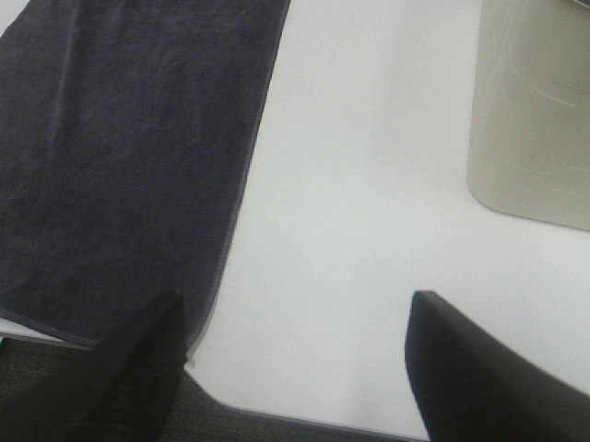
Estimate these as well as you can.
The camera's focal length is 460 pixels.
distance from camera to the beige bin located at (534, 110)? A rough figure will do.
30 centimetres
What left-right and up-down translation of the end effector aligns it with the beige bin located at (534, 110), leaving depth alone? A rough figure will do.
16 centimetres to the right, 2 centimetres up
